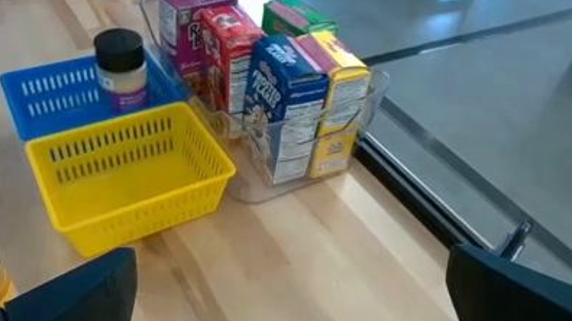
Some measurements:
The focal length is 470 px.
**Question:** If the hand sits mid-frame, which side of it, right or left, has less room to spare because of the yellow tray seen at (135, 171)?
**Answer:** Left

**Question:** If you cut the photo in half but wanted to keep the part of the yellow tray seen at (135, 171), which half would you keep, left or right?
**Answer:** Left

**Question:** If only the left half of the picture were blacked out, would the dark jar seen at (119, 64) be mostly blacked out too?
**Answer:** Yes

